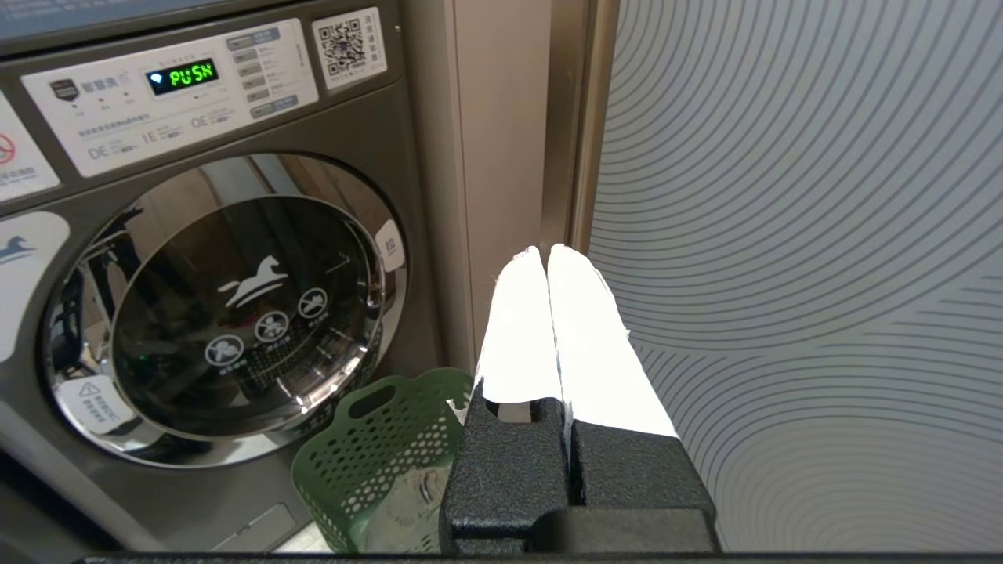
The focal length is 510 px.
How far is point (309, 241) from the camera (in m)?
0.782
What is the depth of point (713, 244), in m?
0.518
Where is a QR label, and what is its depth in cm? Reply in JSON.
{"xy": [346, 32], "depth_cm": 66.3}
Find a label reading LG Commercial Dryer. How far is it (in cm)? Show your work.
Position in the image: (130, 106)
Edge pixels: (161, 49), (182, 147)
Size in the image = sqrt((182 - 161)^2 + (147 - 49)^2) = 100 px
True size: about 10.2 cm
Depth = focal length * true size / size in the image = 510 * 10.2 / 100 = 52.0 cm
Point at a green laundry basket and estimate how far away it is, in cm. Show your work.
Position in the image: (392, 435)
Edge pixels: (311, 512), (461, 371)
Size in the image = sqrt((461 - 311)^2 + (512 - 371)^2) = 206 px
True size: about 38.1 cm
Depth = focal length * true size / size in the image = 510 * 38.1 / 206 = 94.3 cm
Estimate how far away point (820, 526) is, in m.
0.613
